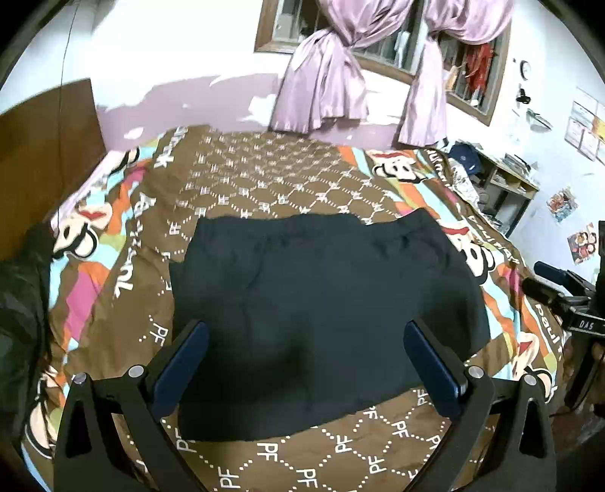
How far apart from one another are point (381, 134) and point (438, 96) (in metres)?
0.465

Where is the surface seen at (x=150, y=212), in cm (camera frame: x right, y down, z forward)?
(-38.5, -10.7, 48.2)

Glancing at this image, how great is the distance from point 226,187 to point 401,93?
1.157m

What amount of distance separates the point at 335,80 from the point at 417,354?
1.155m

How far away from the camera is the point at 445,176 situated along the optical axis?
104.8cm

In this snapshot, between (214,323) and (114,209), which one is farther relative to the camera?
(114,209)

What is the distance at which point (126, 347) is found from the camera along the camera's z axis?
234mm

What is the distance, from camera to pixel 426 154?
3.678ft

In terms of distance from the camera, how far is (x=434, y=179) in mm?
985

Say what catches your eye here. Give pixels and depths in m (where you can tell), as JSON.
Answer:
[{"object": "dark navy garment", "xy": [320, 302], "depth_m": 0.258}, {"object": "shelf", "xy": [507, 187]}, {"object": "patterned bedspread", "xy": [264, 178], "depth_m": 0.645}]

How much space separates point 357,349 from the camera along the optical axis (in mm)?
238

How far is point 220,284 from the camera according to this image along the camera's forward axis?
243mm

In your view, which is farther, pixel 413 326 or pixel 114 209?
pixel 114 209

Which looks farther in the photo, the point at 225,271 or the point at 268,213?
the point at 268,213

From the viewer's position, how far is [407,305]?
290 mm

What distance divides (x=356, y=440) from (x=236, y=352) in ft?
0.727

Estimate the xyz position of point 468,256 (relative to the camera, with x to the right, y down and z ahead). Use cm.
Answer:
(54.7, 0.4, 62.7)

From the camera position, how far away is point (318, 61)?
77.9cm
